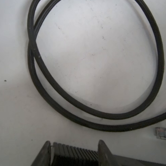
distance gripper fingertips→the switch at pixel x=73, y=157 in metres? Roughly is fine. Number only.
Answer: 0.01
